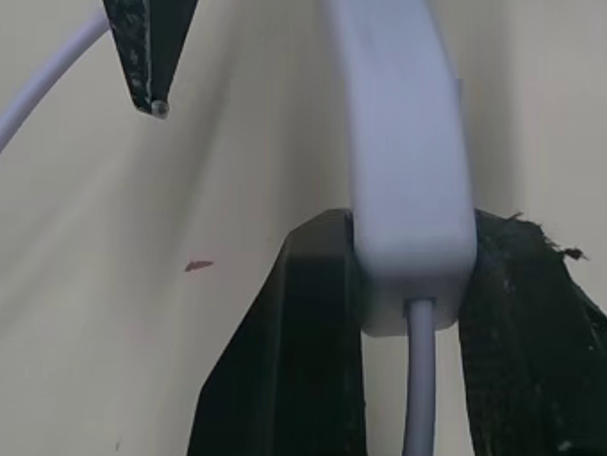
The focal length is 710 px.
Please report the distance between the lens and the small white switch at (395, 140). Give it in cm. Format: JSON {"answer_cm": 8.3}
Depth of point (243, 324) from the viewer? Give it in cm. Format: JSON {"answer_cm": 7.4}
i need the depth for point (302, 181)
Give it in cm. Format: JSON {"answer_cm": 19.6}
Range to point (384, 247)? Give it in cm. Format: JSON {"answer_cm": 7.9}
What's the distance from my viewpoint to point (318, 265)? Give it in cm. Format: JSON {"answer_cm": 7.7}
